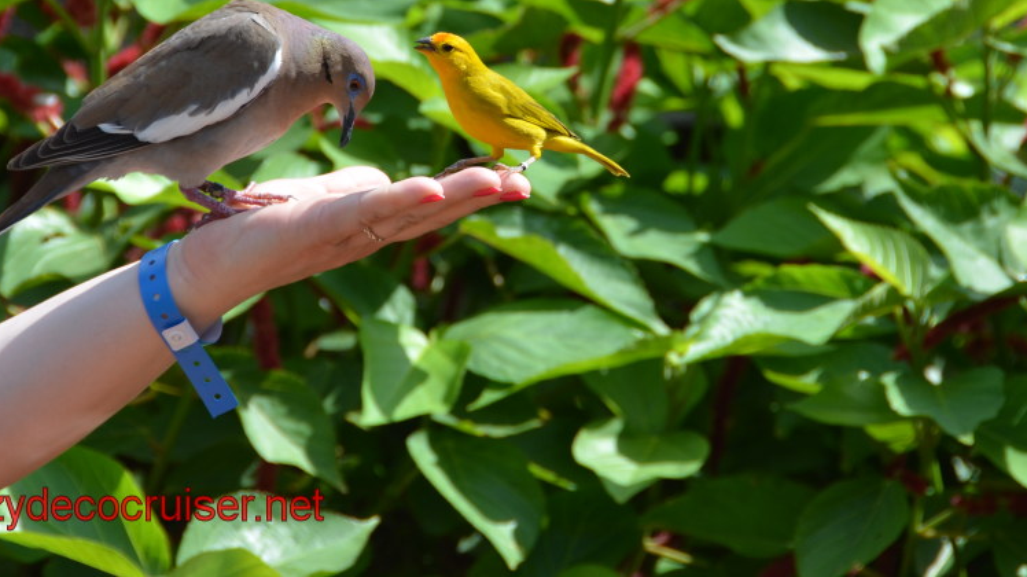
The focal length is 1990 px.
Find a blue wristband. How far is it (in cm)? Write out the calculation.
Location: (181, 334)
Endpoints: (143, 257), (223, 412)
Apparent size = √((223 - 143)² + (412 - 257)²) = 174 px
Real size ≈ 8.7 cm
Distance from the camera = focal length × real size / apparent size = 1990 × 8.7 / 174 = 99.5 cm
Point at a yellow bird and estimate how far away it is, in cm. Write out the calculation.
Location: (497, 109)
Endpoints: (415, 44), (626, 173)
Apparent size = √((626 - 415)² + (173 - 44)²) = 247 px
Real size ≈ 12.5 cm
Distance from the camera = focal length × real size / apparent size = 1990 × 12.5 / 247 = 100.7 cm
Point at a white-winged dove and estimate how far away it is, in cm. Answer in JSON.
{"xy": [198, 109], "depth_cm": 99.6}
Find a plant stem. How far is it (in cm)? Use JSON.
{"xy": [615, 8], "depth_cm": 131.9}
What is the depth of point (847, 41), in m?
1.321
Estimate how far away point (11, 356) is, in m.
0.991
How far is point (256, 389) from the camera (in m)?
1.160
